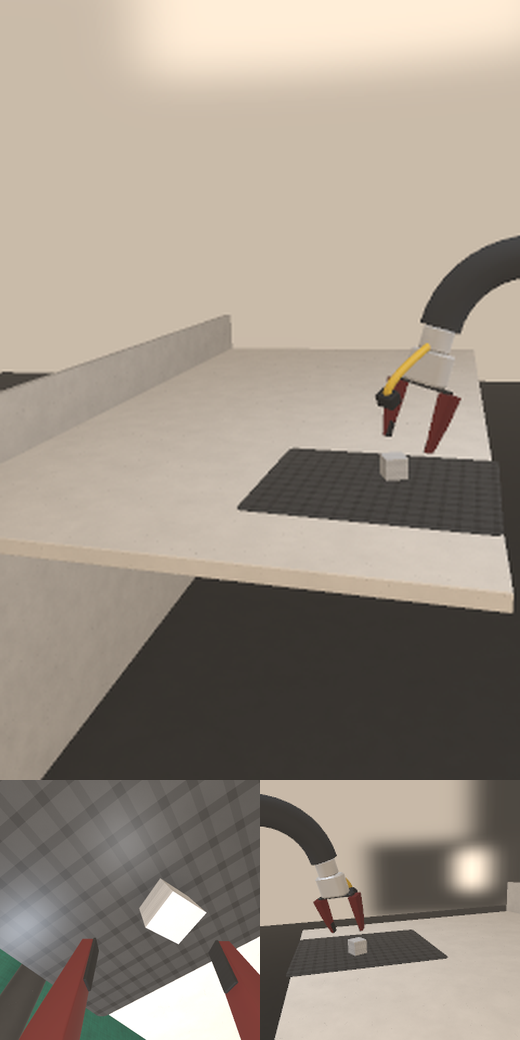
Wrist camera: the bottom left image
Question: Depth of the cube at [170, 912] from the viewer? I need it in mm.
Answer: It's about 136mm away.

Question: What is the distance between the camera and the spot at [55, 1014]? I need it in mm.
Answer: Roughly 73mm from the viewpoint.

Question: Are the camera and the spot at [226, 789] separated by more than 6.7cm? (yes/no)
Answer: Yes

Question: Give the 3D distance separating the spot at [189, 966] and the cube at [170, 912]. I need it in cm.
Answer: approx 13.0cm

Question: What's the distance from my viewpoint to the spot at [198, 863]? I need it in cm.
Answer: 16.0cm or so.

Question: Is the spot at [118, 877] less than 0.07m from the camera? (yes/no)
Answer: No

